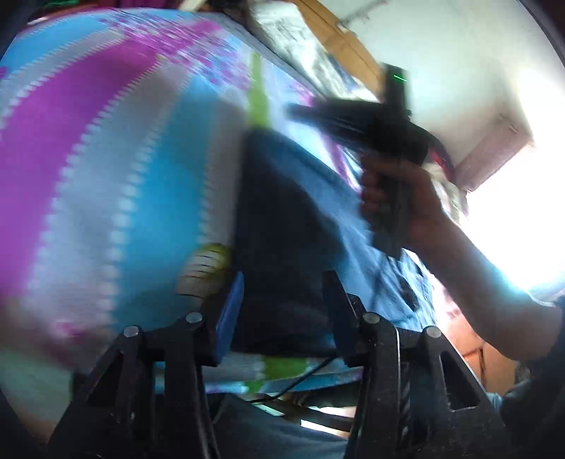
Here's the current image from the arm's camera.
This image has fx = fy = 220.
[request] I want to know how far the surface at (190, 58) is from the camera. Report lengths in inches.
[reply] Somewhere near 9.7 inches.
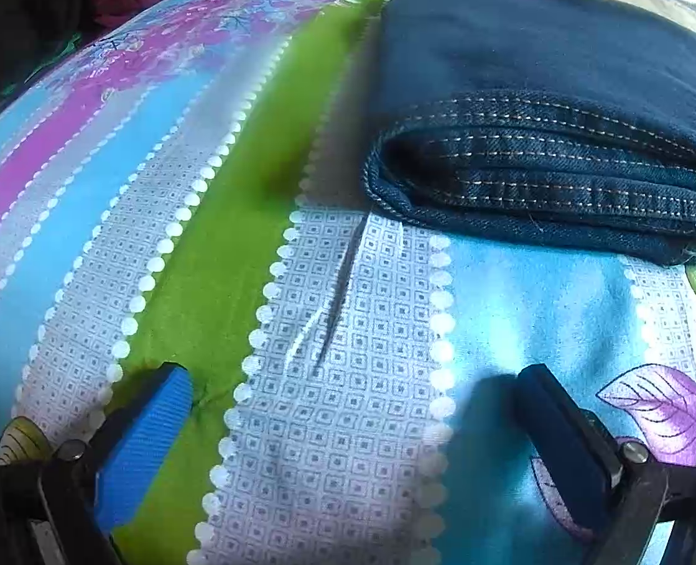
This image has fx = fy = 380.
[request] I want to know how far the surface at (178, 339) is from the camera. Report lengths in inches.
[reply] Somewhere near 4.3 inches.
